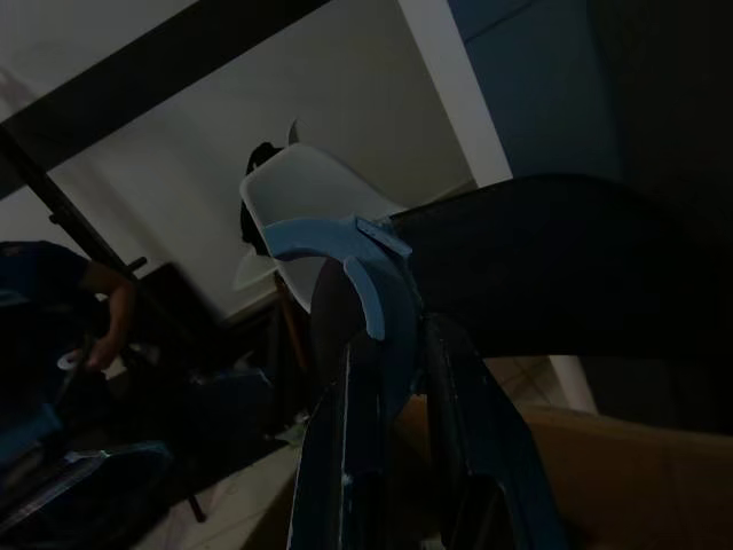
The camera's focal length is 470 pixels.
range the surface at (622, 24) to the pale blue curved scrap seen at (343, 259) (metres): 0.46
lens-to-pale blue curved scrap seen at (343, 259) distance (metres): 0.11
the surface at (48, 484) camera distance (metres): 0.12
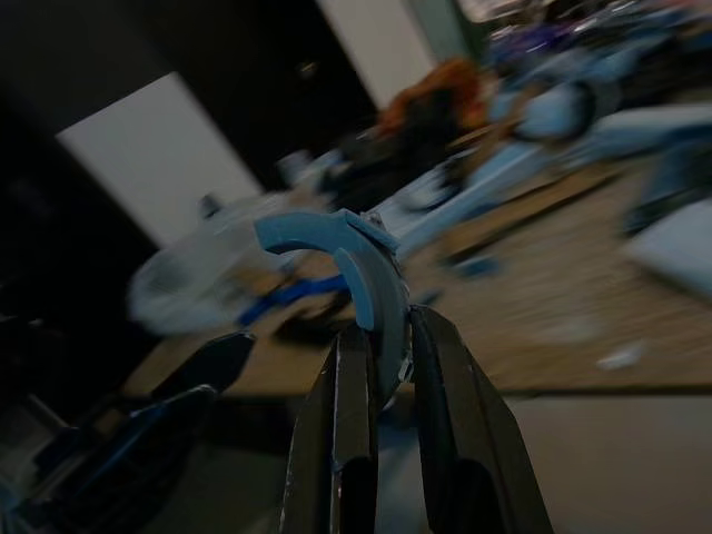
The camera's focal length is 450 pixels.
range the surface at (216, 247) to the curved light-blue scrap seen at (354, 268) (metres): 0.49
lens-to-curved light-blue scrap seen at (354, 268) distance (metres): 0.10
the surface at (688, 336) camera distance (metres): 0.21
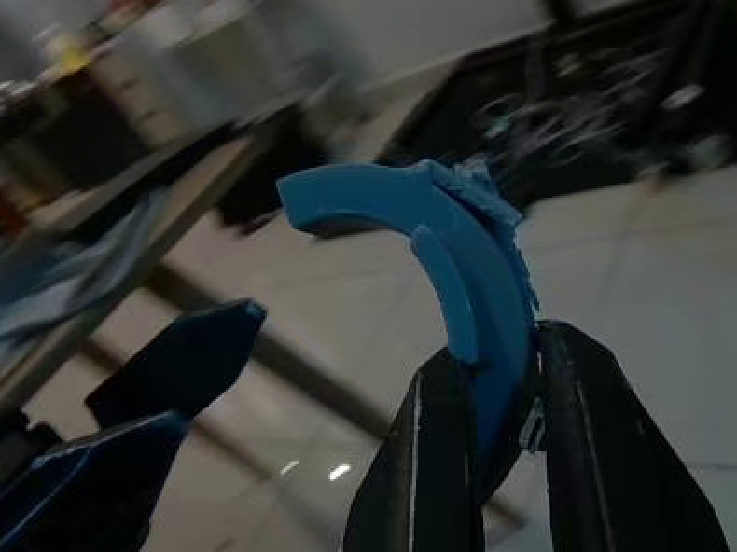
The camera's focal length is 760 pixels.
range the surface at (448, 508) to the curved blue plastic scrap seen at (448, 258) (metres): 0.04
lens-to-curved blue plastic scrap seen at (448, 258) distance (metres): 0.11
the surface at (448, 418) camera distance (metres): 0.08
